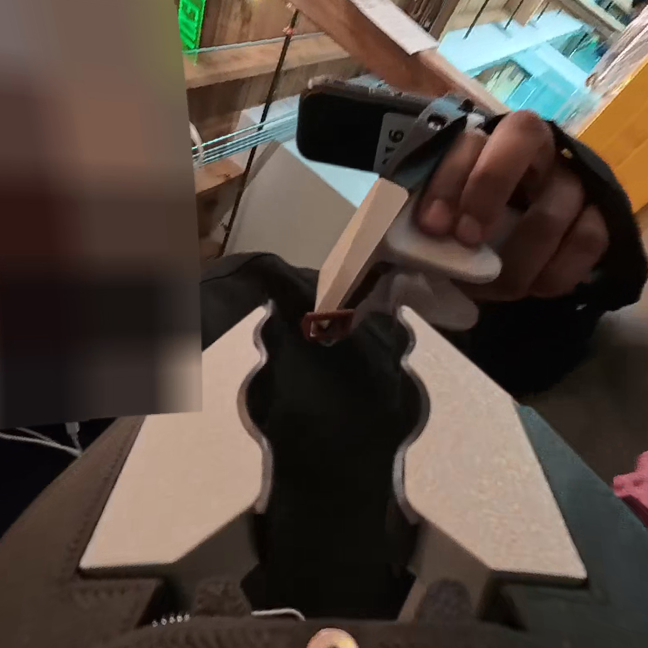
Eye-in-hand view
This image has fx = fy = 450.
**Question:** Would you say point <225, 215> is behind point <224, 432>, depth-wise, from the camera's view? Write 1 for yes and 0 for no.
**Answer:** 1

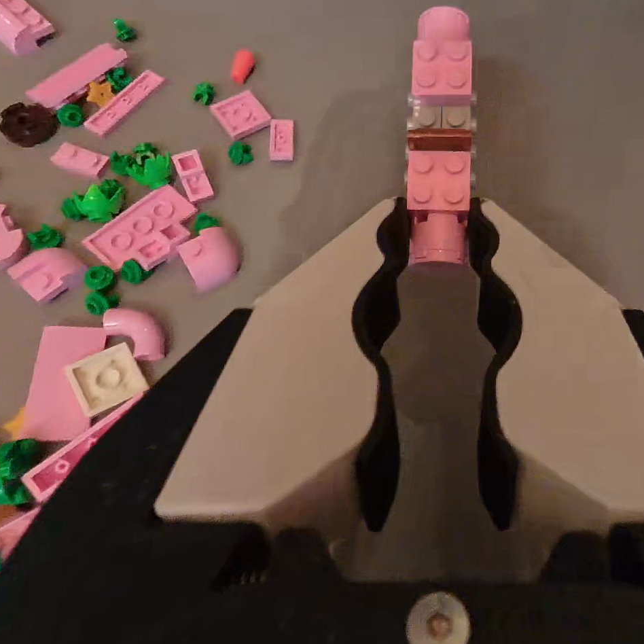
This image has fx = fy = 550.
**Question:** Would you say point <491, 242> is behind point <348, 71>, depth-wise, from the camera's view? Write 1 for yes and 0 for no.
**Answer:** 0

